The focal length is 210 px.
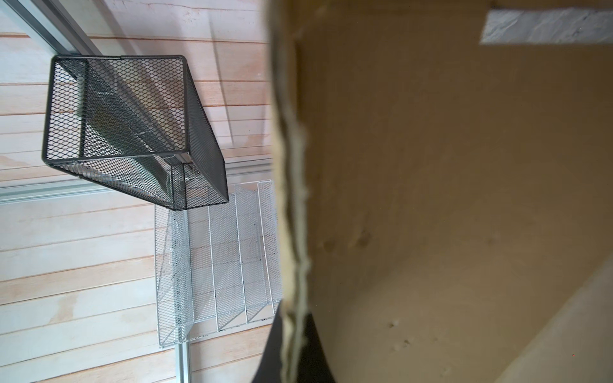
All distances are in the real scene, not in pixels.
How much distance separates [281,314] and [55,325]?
81.5cm

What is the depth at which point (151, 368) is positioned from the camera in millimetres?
564

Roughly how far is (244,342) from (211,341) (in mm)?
92

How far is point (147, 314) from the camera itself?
0.587 m

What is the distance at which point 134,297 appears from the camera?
0.589 metres

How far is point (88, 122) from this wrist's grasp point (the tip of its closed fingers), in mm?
270

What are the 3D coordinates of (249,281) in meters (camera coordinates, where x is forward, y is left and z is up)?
(0.625, 0.123, -0.255)

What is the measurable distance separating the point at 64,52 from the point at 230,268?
1.765ft

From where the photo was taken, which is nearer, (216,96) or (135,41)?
(135,41)

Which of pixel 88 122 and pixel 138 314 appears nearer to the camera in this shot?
pixel 88 122

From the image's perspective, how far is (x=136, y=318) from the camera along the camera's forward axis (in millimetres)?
581

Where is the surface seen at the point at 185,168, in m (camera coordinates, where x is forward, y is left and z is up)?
(0.543, 0.267, 0.045)

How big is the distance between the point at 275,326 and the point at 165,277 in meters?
0.607

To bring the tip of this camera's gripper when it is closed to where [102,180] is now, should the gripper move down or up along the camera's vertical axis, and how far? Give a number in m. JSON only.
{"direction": "up", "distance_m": 0.059}

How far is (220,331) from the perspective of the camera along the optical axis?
591 millimetres

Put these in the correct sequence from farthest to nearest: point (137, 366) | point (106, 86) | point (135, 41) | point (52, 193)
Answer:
point (52, 193) > point (137, 366) > point (135, 41) > point (106, 86)

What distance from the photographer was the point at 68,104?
0.216 m

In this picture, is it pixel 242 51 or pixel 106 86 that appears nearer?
pixel 106 86

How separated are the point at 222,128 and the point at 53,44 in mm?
294

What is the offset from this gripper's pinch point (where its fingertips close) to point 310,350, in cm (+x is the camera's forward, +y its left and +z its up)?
(-3.0, -0.7, 0.4)

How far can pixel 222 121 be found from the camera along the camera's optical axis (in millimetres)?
470

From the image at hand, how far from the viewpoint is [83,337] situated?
0.554 m

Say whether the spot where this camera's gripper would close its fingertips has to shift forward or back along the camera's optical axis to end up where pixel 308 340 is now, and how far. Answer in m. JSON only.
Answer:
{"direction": "back", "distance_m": 0.026}

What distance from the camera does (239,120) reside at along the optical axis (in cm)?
47.3

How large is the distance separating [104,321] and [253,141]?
1.958 ft

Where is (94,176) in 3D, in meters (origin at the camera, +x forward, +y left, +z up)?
(0.254, 0.233, 0.012)

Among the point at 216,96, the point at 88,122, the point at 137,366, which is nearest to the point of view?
the point at 88,122
